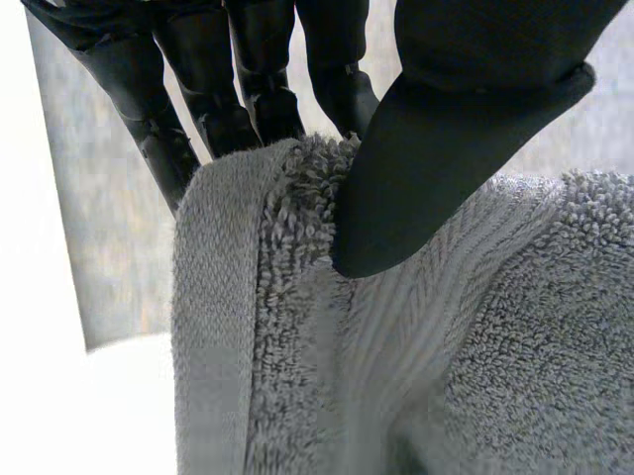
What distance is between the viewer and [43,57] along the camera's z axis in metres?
0.584

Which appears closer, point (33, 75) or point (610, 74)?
point (33, 75)

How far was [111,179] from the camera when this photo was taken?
606 mm

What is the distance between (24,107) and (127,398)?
429 millimetres

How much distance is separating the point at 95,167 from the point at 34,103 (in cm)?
11.8

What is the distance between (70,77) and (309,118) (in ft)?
1.219

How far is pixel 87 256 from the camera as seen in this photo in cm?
60.7

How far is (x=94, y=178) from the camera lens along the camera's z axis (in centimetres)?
60.2

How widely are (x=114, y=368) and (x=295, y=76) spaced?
1.682ft

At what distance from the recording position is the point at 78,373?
50.8cm

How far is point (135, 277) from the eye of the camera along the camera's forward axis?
618mm

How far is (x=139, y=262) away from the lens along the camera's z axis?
2.027ft

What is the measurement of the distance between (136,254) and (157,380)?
0.747 ft

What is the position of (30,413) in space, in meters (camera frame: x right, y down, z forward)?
(-0.310, 0.186, 0.416)

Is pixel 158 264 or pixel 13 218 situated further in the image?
pixel 158 264

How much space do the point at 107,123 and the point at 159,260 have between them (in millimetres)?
229

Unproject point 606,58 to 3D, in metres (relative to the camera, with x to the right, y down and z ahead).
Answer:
(0.531, -0.335, 0.709)

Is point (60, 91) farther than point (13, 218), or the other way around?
point (60, 91)

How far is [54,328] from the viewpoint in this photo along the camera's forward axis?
1.728ft

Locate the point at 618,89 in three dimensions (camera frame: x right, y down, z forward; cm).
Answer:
(55.8, -28.1, 71.6)

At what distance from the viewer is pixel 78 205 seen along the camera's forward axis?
601mm
